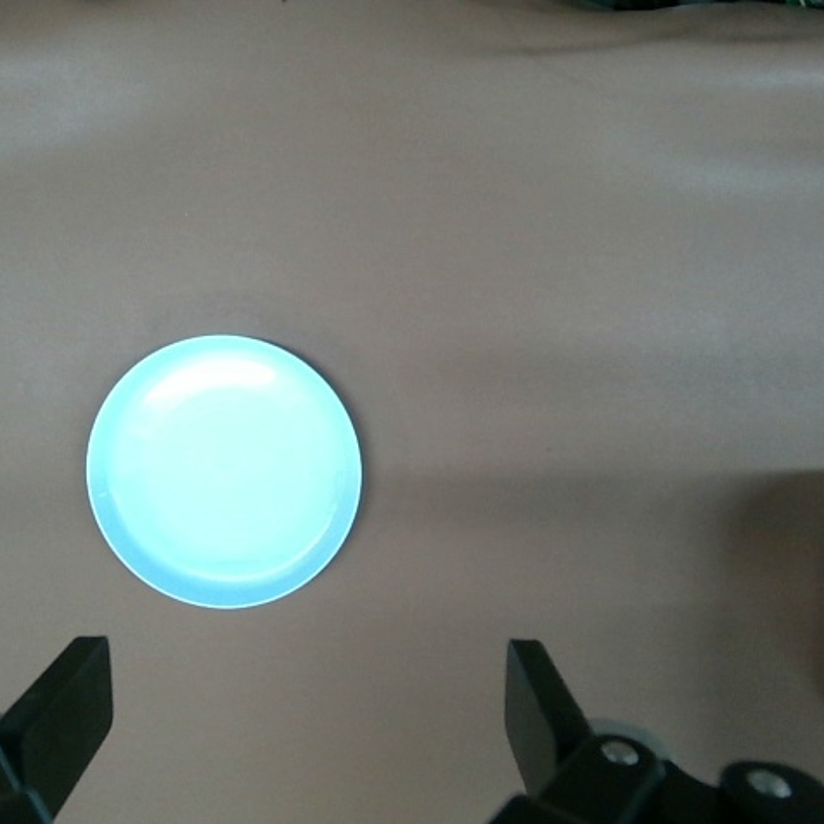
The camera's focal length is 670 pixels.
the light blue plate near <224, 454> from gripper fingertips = 0.304 m.
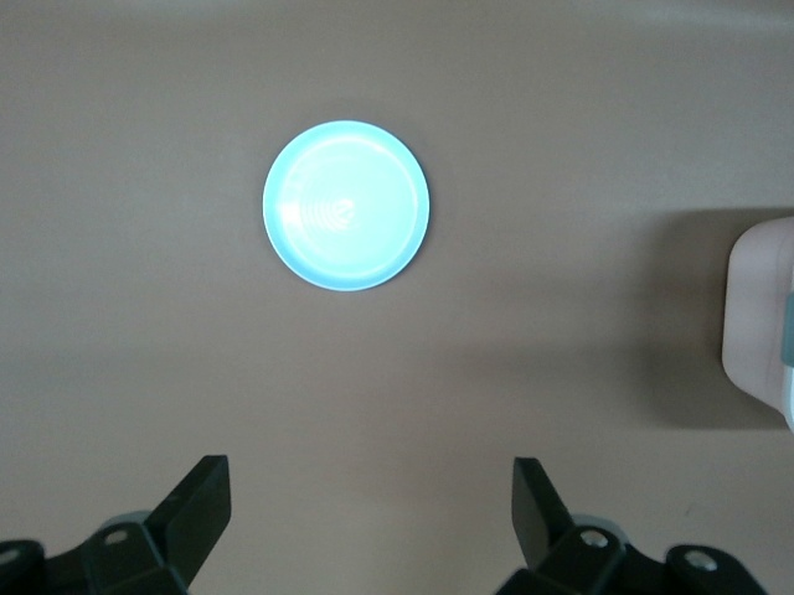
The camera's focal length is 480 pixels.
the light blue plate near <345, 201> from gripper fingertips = 0.417 m.
